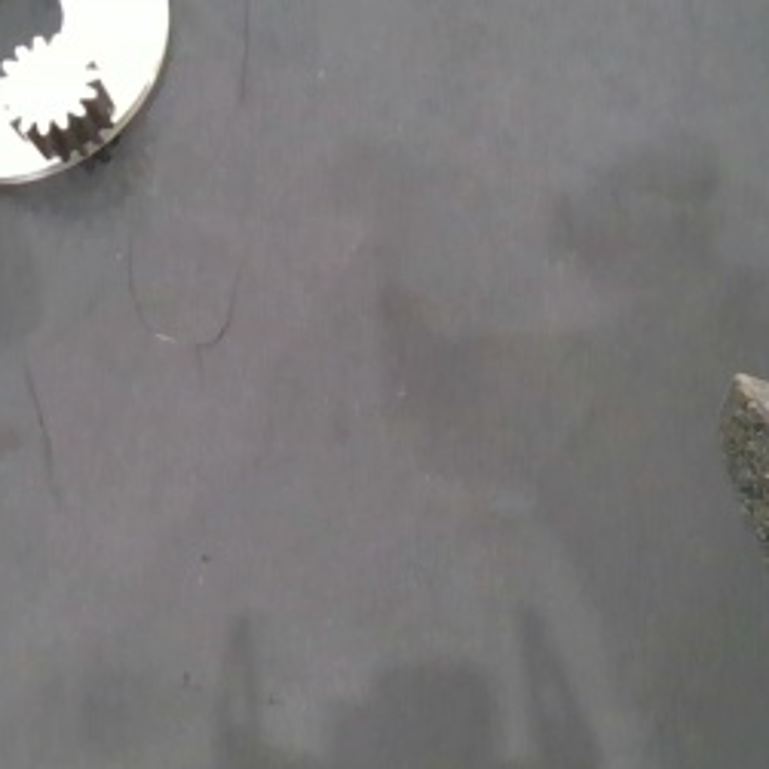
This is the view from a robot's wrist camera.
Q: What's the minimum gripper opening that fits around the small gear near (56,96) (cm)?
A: 3.7 centimeters, roughly.
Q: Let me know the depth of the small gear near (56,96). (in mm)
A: It's roughly 381 millimeters from the lens.
